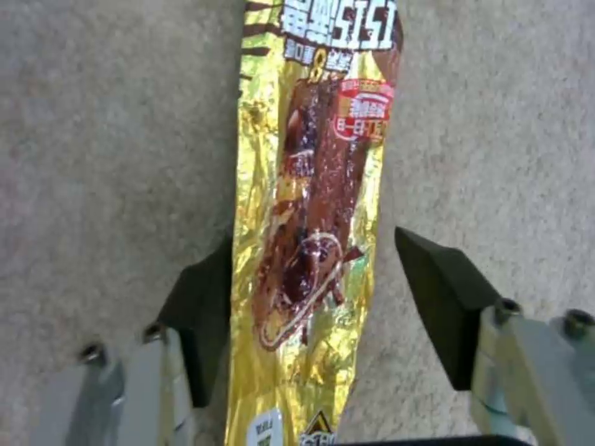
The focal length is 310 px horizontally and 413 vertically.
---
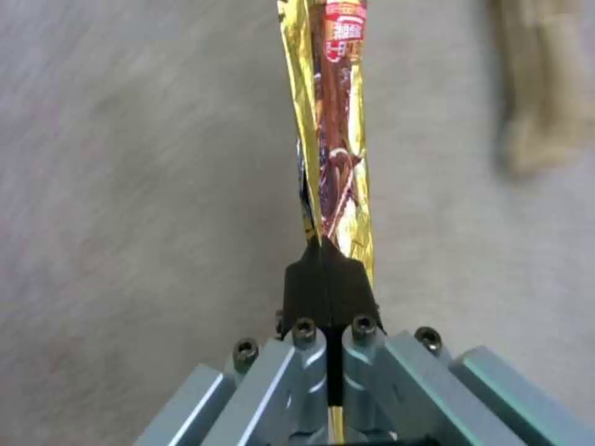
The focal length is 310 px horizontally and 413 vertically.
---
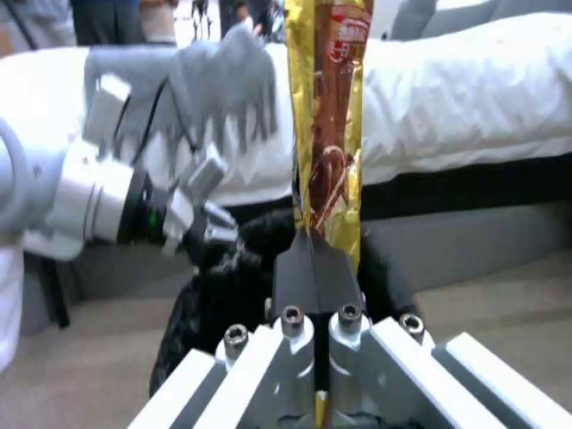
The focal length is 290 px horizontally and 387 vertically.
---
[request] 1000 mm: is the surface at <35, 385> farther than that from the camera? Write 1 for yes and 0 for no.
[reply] 0
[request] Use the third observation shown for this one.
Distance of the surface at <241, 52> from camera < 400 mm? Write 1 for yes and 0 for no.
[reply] 0
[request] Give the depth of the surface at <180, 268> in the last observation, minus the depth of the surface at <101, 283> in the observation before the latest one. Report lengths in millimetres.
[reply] 727 mm.
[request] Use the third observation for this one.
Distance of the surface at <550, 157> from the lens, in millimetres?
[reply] 839 mm.
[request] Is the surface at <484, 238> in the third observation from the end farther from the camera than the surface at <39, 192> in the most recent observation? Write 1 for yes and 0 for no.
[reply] 0
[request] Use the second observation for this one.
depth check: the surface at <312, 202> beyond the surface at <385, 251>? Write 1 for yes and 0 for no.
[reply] 0
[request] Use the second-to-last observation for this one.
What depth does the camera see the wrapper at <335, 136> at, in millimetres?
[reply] 137 mm.
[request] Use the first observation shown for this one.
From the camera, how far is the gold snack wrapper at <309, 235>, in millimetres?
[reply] 116 mm.
